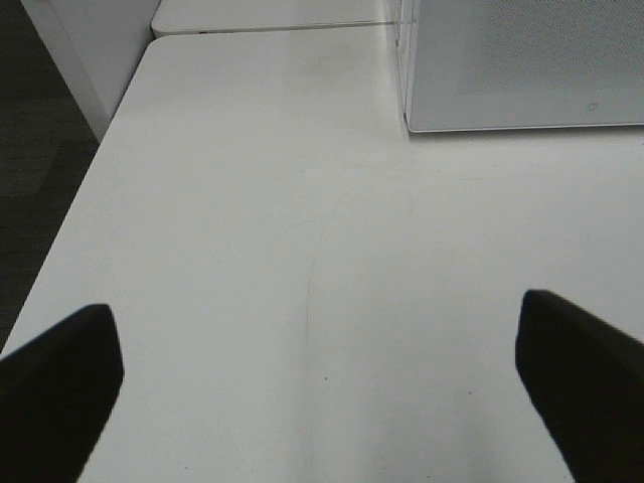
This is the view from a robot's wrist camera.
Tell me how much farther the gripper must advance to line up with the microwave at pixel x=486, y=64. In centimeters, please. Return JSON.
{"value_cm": 37.9}
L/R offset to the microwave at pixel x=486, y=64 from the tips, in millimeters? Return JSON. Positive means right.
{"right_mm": 159}
